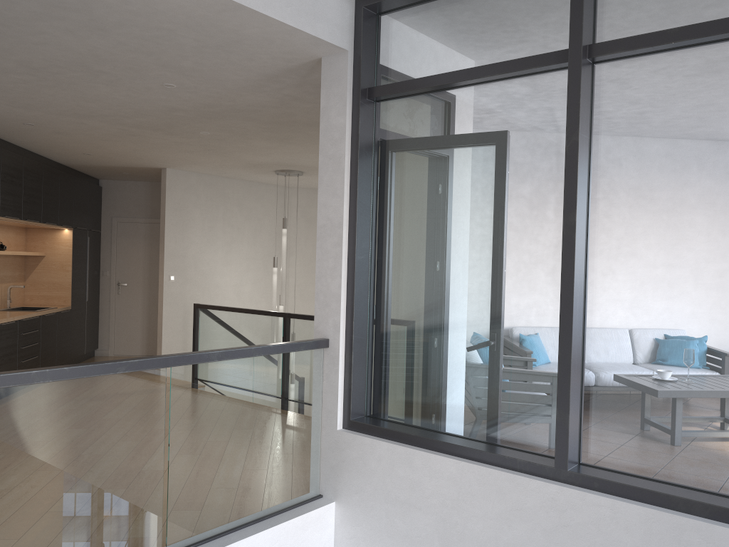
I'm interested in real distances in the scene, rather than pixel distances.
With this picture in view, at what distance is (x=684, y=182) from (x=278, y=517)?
249 cm

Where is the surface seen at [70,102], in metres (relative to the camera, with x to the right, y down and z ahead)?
(-2.25, -1.31, 4.84)

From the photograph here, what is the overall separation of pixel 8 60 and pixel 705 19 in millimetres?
3784

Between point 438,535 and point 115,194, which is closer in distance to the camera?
point 438,535

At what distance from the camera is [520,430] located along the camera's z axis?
301 cm

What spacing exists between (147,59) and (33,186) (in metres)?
4.24

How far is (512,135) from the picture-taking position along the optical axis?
9.98 feet

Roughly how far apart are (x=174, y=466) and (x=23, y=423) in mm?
717

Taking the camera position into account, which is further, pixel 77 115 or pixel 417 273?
pixel 77 115

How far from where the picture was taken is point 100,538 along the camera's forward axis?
255 cm

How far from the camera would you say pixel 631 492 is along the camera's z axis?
8.41 ft

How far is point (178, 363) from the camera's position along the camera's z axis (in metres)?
2.79

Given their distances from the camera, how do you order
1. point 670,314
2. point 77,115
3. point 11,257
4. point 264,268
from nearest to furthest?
point 670,314 < point 77,115 < point 11,257 < point 264,268

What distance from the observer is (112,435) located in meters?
2.58

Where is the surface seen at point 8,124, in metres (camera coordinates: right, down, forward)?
(-3.23, -1.35, 5.73)

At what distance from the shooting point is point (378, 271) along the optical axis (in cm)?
355

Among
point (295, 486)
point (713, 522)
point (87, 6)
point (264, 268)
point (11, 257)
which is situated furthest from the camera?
point (264, 268)

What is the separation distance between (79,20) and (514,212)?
2357 mm

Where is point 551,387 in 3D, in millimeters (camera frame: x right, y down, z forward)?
(861, 523, 2910)

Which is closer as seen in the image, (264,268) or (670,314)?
(670,314)

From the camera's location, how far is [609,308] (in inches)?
108

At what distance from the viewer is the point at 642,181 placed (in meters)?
2.67

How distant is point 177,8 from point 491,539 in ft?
9.42
